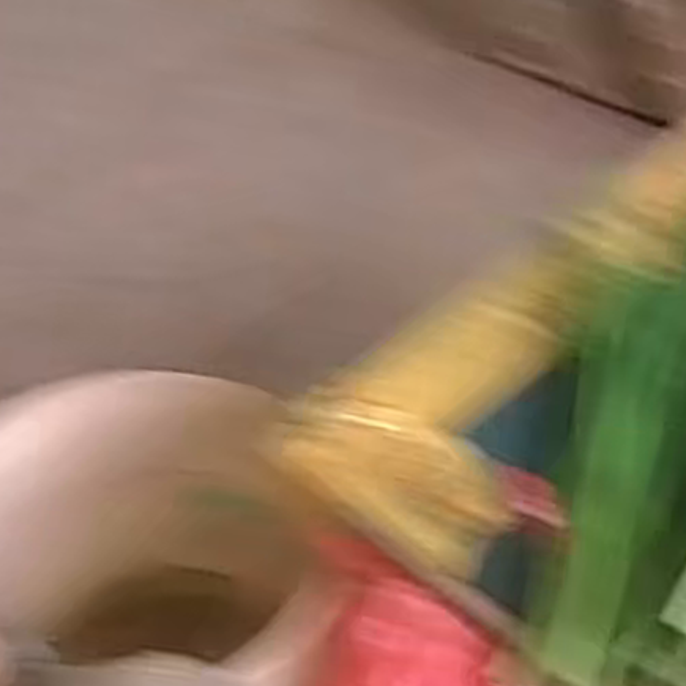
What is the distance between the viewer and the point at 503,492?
2.315ft

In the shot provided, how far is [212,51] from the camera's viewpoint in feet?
5.701

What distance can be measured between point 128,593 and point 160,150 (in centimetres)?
76.7

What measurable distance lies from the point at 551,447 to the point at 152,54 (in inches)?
44.55

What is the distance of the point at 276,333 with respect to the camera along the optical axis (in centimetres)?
134.9

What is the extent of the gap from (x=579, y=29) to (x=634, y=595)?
3.501 feet

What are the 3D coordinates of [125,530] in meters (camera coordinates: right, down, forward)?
(-0.151, 0.132, 0.899)

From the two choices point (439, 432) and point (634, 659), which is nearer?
point (634, 659)

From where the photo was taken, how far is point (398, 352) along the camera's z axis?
80.6 cm

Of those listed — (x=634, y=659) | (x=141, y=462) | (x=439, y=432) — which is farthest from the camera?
(x=141, y=462)

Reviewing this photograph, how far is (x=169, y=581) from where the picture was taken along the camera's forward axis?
0.918 metres

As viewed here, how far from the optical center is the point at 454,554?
0.687 meters

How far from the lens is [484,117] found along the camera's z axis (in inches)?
63.43

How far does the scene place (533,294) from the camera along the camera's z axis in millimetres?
842

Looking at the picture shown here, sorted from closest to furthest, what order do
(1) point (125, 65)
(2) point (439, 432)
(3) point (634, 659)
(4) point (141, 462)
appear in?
1. (3) point (634, 659)
2. (2) point (439, 432)
3. (4) point (141, 462)
4. (1) point (125, 65)

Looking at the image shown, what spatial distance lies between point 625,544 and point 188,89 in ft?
3.755

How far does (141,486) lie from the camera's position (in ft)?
2.960

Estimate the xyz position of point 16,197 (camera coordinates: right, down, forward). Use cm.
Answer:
(-35.7, -15.7, 146.1)

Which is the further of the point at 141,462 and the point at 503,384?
the point at 141,462

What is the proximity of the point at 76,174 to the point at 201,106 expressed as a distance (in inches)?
8.39

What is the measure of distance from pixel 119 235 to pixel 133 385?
1.905ft

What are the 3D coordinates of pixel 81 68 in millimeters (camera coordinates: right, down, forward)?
(-324, -340, 1664)
